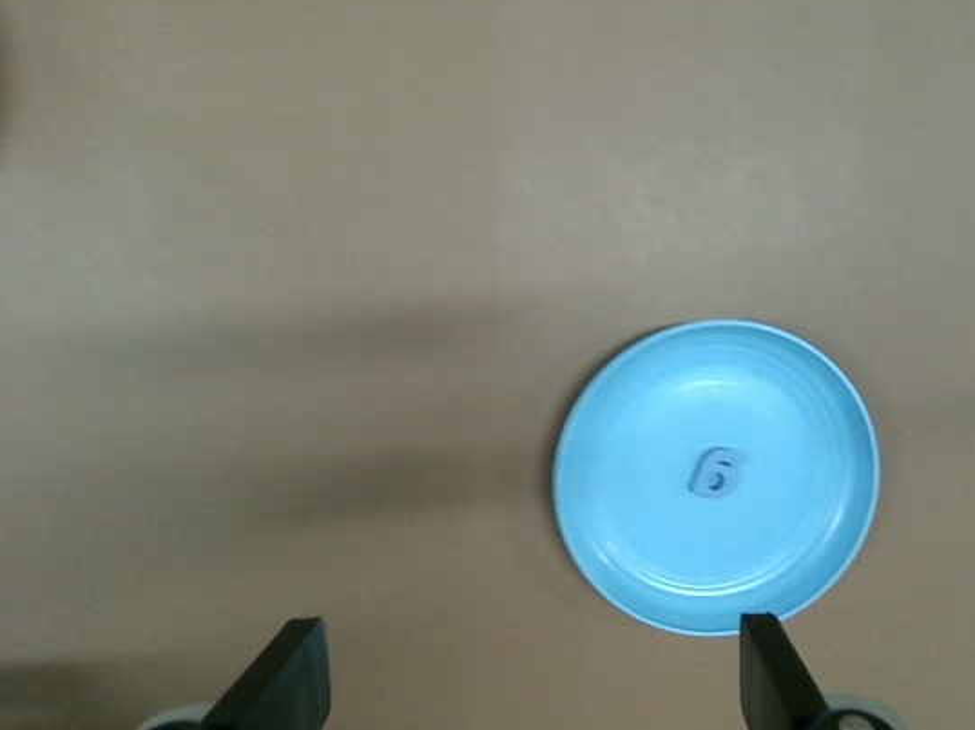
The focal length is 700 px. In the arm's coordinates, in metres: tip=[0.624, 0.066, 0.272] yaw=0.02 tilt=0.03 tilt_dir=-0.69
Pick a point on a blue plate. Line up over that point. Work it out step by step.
Blue plate: pixel (716, 466)
Where the gripper would land: (550, 407)
Error right in the image ≈ 0.102 m
Error up in the image ≈ -0.037 m
Image right, in the arm's axes = (cos(yaw), sin(yaw)) = (cos(0.02), sin(0.02)) = (1.000, 0.020)
Image up, in the arm's axes = (-sin(yaw), cos(yaw)) = (-0.020, 1.000)
Move = error right × image right + error up × image up = 0.102 × (1.000, 0.020) + (-0.037) × (-0.020, 1.000) = (0.103, -0.035) m
Goal = tip + move = (0.624, 0.066) + (0.103, -0.035) = (0.727, 0.031) m
Length of the move = √(0.103² + (-0.035)²) = 0.109 m
Lined up already (within 0.02 m)? 0.109 ≥ 0.02, so no
